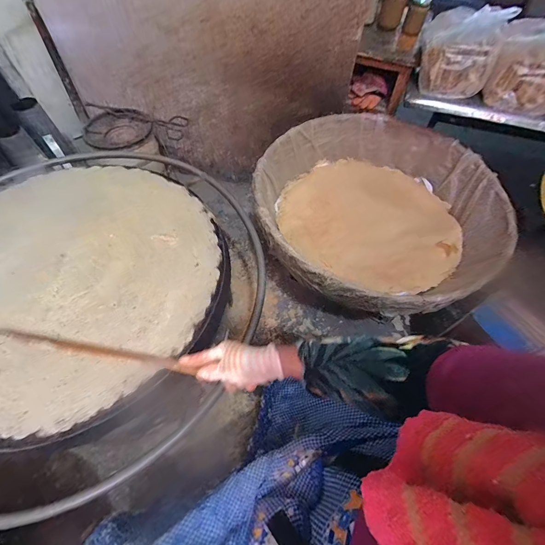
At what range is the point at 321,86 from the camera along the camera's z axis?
110.2 centimetres

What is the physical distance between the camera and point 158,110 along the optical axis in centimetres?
130.7

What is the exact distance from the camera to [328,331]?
1126 mm

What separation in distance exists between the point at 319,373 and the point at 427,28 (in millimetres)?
1279

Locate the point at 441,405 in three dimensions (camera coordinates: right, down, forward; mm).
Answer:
(180, 142, 313)

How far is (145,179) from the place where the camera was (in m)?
0.751

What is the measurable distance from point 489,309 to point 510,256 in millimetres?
142

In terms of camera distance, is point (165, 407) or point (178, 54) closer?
point (165, 407)

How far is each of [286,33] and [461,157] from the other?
0.727 metres

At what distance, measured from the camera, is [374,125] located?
1112 millimetres

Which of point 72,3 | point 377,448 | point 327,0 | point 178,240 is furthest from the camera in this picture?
point 72,3

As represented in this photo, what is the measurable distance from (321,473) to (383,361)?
0.250m

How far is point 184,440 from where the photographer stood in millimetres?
889

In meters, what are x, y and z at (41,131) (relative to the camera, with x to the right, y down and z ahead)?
(-0.851, -0.518, 1.080)

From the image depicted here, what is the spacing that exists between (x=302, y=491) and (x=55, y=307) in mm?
555

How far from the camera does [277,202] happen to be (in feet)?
3.428

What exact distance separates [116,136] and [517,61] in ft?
4.557

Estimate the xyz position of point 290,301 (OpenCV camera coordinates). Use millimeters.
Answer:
(73, 116, 1183)

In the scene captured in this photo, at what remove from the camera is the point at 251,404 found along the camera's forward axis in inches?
38.40

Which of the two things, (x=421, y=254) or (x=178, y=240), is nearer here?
(x=178, y=240)

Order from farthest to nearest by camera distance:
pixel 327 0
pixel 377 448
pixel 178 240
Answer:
pixel 327 0 → pixel 178 240 → pixel 377 448

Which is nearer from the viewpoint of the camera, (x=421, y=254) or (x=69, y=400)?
(x=69, y=400)

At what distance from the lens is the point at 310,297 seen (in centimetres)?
120.1
